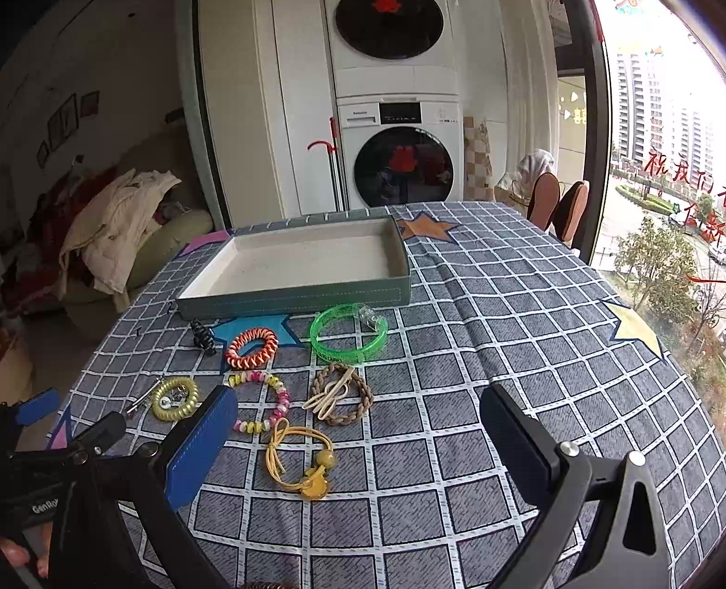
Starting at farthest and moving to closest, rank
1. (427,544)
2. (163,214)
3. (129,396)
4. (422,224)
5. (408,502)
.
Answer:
(163,214) > (422,224) > (129,396) > (408,502) > (427,544)

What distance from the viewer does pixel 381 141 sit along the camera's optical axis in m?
1.24

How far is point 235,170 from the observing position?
3.484 ft

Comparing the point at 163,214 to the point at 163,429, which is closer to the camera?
the point at 163,429

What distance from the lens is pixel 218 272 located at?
42.3 cm

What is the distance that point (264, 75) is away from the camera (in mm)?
864

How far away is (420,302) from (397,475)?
0.20 metres

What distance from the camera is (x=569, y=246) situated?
928 millimetres

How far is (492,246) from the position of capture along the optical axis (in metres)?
0.42

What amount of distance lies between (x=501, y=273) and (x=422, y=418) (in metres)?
0.25

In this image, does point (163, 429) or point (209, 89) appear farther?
point (209, 89)

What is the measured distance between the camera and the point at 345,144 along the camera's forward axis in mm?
1252

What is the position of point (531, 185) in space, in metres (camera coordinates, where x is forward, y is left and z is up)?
(0.916, -0.651, 0.428)

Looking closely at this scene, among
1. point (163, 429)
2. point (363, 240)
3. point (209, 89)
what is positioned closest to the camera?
point (163, 429)

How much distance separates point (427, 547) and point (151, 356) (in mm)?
339

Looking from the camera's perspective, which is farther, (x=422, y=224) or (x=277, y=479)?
(x=422, y=224)

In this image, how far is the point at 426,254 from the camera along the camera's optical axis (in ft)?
1.36

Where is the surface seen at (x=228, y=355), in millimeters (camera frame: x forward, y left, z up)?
(254, 131, -58)

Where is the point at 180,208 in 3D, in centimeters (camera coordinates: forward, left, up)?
(111.0, 85.0, 41.3)

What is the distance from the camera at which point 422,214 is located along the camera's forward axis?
55.8 cm

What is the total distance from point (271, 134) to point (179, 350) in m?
1.04

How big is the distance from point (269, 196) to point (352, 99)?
2.008 feet

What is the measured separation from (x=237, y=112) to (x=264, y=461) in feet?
4.01
